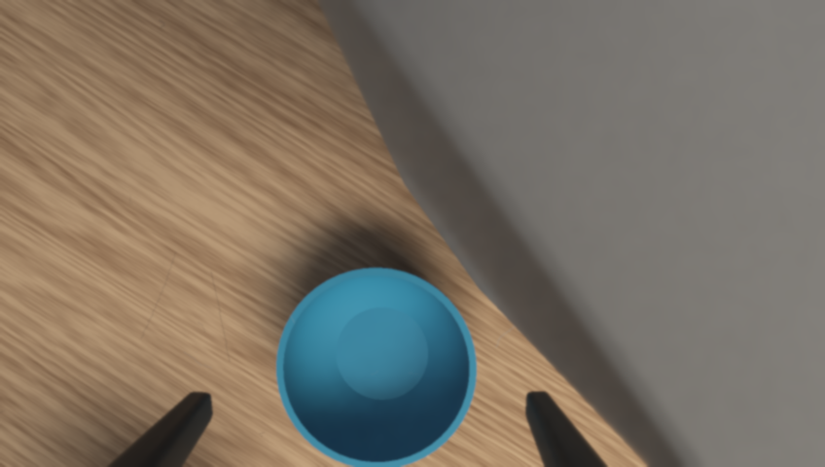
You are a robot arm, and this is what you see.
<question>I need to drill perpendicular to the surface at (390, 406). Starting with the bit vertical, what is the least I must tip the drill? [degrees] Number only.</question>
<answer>35</answer>
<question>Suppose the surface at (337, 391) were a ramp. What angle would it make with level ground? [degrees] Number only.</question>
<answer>37</answer>
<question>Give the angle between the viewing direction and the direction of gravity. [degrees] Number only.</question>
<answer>2</answer>
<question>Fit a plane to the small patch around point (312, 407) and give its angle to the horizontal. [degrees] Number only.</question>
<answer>64</answer>
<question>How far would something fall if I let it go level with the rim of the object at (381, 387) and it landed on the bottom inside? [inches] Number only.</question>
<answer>1</answer>
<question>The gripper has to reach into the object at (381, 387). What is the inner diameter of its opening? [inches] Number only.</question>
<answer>3</answer>
